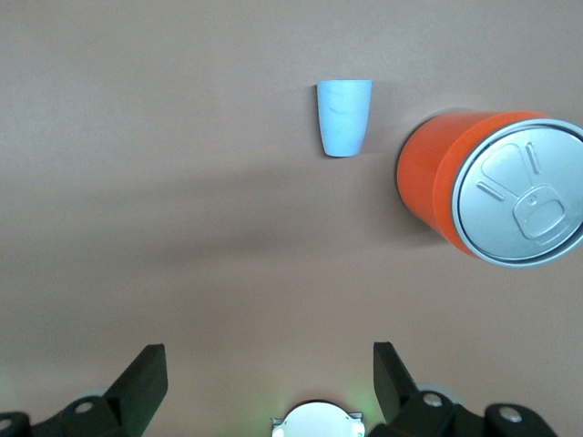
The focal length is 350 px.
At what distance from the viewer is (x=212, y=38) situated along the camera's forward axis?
51.8 centimetres

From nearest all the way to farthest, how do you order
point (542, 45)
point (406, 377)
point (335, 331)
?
point (406, 377) < point (542, 45) < point (335, 331)

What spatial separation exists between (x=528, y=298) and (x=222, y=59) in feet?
2.165

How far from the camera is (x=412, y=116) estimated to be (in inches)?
21.48

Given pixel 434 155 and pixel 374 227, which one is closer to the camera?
pixel 434 155

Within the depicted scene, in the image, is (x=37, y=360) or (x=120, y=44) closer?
(x=120, y=44)

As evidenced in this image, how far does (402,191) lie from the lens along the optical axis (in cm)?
55.0

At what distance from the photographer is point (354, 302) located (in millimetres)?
638

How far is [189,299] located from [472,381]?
1.852 feet

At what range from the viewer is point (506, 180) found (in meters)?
0.368

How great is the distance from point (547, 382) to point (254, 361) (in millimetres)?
567

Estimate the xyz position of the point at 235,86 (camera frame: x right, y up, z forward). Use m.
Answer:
(-0.089, 0.204, 0.537)

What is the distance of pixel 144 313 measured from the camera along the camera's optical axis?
0.653 metres

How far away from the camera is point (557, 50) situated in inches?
20.19

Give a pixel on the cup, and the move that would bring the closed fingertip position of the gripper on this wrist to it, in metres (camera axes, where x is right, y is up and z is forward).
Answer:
[344, 117], offset (0.082, 0.203, 0.331)

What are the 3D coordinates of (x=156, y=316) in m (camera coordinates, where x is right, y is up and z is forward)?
(-0.256, -0.180, 0.654)

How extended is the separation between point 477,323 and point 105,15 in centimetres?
79.8

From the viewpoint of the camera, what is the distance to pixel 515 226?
0.383 m
